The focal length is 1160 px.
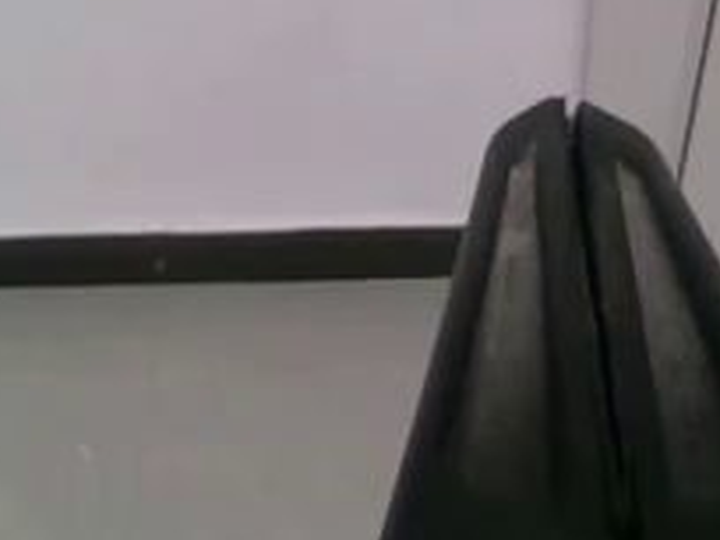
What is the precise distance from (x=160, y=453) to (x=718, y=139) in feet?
2.269

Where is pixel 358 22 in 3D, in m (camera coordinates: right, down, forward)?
(0.000, -0.210, 0.975)

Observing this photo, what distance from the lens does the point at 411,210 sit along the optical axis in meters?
1.163

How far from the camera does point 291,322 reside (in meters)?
1.220

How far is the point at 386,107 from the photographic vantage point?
3.455 feet

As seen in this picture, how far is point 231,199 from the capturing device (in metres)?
1.159

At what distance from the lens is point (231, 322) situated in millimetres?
1225

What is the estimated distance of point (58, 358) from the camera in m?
1.217

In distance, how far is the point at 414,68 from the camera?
3.322 ft

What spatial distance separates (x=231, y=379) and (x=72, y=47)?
368 mm

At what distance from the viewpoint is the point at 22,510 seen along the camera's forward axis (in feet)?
3.708

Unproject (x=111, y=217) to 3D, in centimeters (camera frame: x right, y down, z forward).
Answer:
(-24.5, -5.5, 118.7)

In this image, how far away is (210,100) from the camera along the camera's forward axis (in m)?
1.054

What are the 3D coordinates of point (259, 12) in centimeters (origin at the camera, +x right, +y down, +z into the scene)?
(-8.3, -21.7, 97.3)
